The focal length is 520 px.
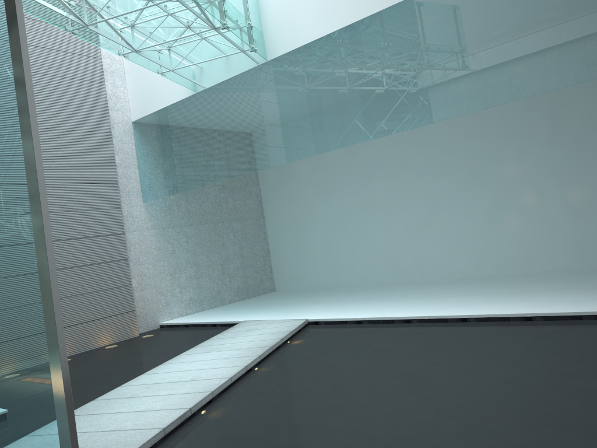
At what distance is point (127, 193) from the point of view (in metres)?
6.59

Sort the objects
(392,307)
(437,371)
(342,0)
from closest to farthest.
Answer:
(437,371), (342,0), (392,307)

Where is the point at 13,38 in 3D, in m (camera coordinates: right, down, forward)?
(-1.14, -0.67, 2.08)

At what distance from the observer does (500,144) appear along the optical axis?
242 inches

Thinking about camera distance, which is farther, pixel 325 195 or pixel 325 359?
pixel 325 195

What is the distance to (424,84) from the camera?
14.0 feet

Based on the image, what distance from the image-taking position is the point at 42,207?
2009 mm

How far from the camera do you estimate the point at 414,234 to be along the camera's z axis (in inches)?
271

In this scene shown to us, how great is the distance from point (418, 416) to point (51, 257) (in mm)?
1712

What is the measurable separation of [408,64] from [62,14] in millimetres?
2707

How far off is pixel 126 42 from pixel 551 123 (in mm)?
4550

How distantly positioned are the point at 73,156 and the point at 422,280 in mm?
4563

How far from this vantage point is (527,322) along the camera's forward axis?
3.82 m

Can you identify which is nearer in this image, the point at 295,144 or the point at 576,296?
the point at 576,296

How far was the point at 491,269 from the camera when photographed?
20.6ft

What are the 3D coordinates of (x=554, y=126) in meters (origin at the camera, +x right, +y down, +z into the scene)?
(2.86, -0.88, 5.77)

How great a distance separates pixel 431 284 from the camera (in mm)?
6312

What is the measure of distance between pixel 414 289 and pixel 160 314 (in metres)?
3.24

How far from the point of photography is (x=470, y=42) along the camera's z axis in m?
4.02

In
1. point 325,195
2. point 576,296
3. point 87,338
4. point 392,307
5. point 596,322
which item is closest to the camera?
point 596,322

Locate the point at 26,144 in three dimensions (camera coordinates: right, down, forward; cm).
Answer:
(-108, -25, 205)

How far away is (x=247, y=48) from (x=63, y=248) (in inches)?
116

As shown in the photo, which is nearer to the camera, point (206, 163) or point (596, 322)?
point (596, 322)
